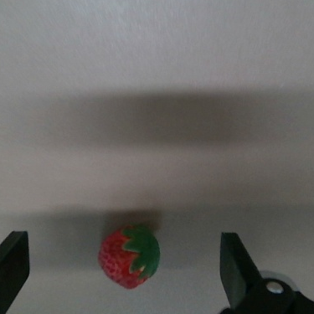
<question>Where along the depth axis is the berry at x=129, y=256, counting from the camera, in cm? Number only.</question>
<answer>16.3</answer>
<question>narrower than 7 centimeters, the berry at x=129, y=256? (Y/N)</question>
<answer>Y</answer>
